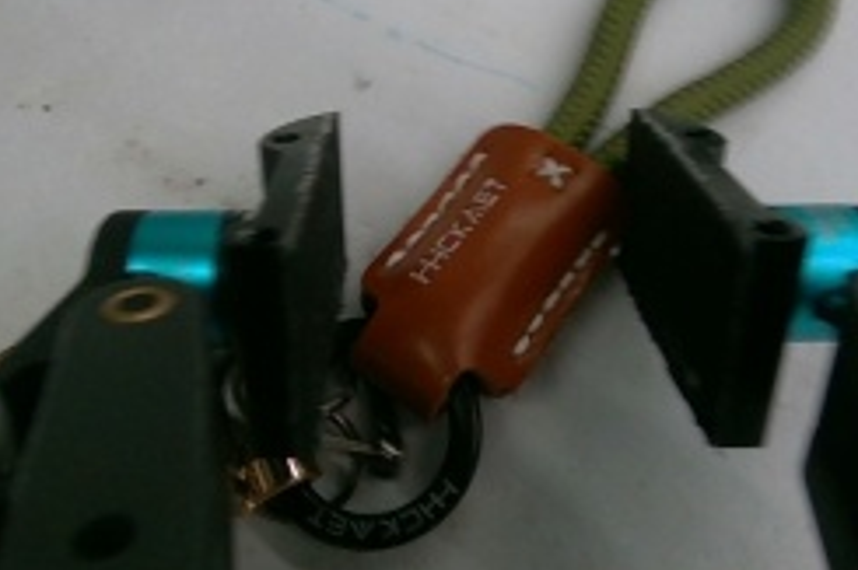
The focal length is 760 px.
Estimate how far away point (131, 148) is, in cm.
11.5
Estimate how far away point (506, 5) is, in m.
0.126
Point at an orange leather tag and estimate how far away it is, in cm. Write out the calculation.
Position in the image: (478, 278)
Endpoints: (396, 393), (572, 149)
Apparent size = sqrt((572 - 396)^2 + (393 - 149)^2) = 301 px
Actual size: about 4.0 cm
Depth = focal length * actual size / apparent size = 760 * 4.0 / 301 = 10.1 cm
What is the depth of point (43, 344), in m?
0.071
